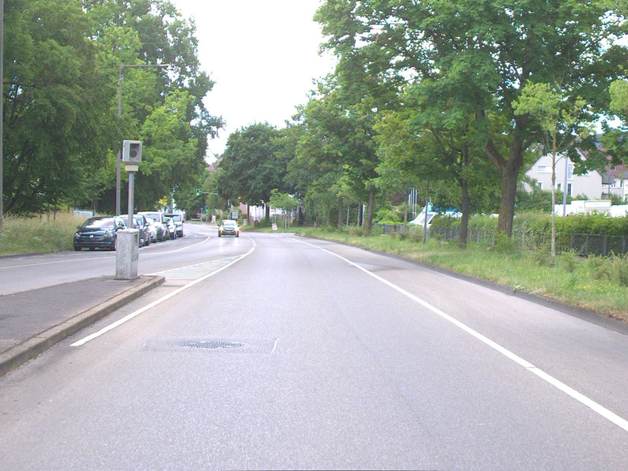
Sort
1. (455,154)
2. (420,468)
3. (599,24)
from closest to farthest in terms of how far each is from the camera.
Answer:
(420,468)
(599,24)
(455,154)

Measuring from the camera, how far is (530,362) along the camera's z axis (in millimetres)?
13976

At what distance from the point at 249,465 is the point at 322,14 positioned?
35.8 meters

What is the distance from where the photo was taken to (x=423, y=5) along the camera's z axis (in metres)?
39.9

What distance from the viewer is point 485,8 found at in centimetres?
3716

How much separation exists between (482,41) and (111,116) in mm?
27345

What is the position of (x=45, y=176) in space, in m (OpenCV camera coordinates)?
(-13.37, -2.93, 67.11)

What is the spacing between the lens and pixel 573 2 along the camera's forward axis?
1470 inches

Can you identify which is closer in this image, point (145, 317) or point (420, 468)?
point (420, 468)

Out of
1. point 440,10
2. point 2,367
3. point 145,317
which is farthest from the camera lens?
point 440,10

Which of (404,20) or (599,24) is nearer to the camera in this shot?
(599,24)

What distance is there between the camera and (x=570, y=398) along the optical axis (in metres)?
11.3

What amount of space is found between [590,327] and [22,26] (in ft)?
126

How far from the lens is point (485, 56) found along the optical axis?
37.9 meters

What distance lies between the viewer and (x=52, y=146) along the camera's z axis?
2581 inches

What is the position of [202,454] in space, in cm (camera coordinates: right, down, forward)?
(-71, 139, 857)

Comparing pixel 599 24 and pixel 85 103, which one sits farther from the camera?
pixel 85 103

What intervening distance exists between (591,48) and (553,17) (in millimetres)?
1597

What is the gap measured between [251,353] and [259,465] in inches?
246

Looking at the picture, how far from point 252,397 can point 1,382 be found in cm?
222

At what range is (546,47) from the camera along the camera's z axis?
38.0 meters

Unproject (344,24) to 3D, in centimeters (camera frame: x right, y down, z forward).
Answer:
(99, -671, 4305)

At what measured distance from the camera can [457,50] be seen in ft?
143
